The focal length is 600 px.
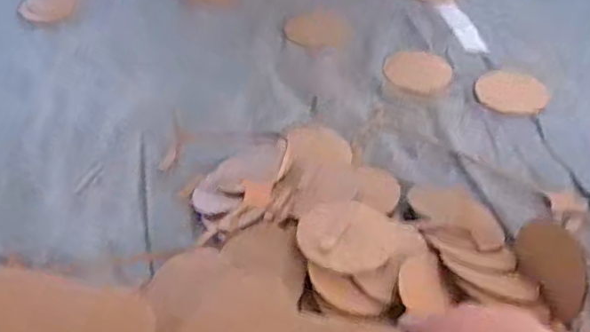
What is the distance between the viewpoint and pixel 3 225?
116.7 cm

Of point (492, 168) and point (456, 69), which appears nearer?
point (492, 168)

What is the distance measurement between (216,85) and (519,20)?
86.0cm

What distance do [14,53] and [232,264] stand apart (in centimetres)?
88.0

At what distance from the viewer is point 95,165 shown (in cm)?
128.2

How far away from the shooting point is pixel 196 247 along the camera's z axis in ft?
3.57

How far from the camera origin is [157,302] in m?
1.08

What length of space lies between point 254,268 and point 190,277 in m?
0.12

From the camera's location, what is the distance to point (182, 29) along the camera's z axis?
166.7 centimetres

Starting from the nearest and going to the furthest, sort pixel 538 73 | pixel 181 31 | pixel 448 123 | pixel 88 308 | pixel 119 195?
pixel 88 308
pixel 119 195
pixel 448 123
pixel 538 73
pixel 181 31

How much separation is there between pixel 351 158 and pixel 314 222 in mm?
266

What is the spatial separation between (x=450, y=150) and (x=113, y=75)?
2.732ft

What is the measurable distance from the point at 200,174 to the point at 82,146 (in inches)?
11.46

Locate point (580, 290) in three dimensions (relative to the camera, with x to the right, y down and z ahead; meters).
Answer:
(0.435, 0.190, 0.914)

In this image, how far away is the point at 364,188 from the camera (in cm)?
112.4

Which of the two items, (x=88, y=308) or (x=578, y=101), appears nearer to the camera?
(x=88, y=308)

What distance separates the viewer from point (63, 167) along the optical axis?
4.179ft

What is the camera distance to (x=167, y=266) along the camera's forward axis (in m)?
1.08

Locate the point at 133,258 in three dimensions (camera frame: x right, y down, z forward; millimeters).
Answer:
(-293, 169, 1081)

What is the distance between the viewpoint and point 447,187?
1.18 metres

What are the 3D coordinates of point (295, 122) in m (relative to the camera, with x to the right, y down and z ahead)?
(0.001, -0.100, 1.382)

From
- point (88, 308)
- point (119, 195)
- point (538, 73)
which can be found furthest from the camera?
point (538, 73)

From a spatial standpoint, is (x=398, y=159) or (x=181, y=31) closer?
(x=398, y=159)
